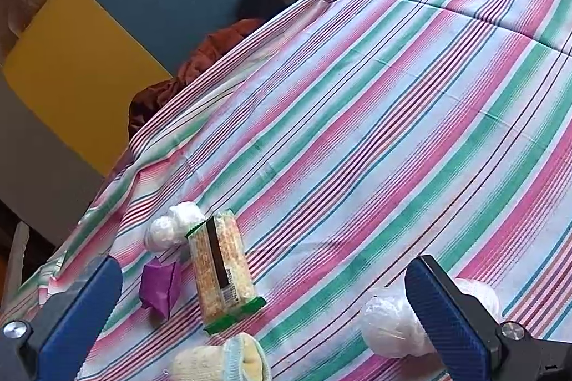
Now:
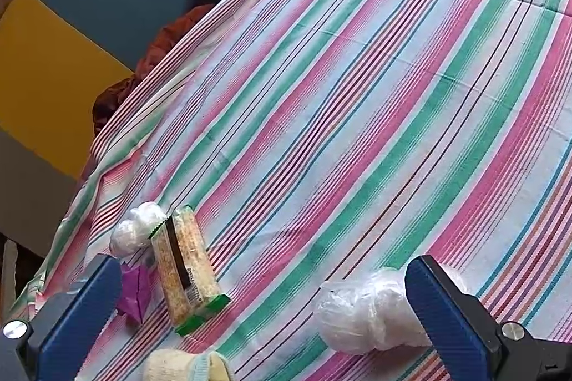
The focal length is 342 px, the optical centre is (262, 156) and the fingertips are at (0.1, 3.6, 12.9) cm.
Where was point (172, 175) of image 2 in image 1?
[214, 178]
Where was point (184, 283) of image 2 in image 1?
[221, 282]
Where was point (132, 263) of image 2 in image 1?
[163, 258]
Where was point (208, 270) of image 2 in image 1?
[246, 273]
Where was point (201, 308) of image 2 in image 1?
[236, 307]
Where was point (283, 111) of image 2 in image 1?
[334, 129]
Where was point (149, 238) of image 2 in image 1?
[186, 236]
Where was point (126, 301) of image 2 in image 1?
[156, 295]
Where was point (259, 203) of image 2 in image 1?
[305, 213]
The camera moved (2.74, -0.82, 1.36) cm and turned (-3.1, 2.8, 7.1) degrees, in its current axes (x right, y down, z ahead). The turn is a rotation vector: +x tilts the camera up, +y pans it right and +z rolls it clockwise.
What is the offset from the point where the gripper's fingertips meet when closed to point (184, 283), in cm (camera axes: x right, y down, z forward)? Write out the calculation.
In image 1: (221, 282)
Lens distortion: too large to triangulate
Depth by eye ≈ 24.8 cm
Right of the camera ≈ -6.0 cm
Down from the camera ≈ 9.8 cm
From the fingertips = (right, down, depth) − fingertips = (-6.0, 9.8, 24.8) − (0.1, 3.6, 12.9) = (-6.1, 6.2, 11.9) cm
Between the fingers? no
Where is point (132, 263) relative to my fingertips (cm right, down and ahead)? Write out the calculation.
In image 1: (163, 258)
Lens distortion: too large to triangulate
Depth by eye ≈ 31.0 cm
Right of the camera ≈ -12.8 cm
Down from the camera ≈ 10.5 cm
From the fingertips = (right, down, depth) − fingertips = (-12.8, 10.5, 31.0) − (0.1, 3.6, 12.9) = (-12.9, 6.9, 18.1) cm
Between the fingers? no
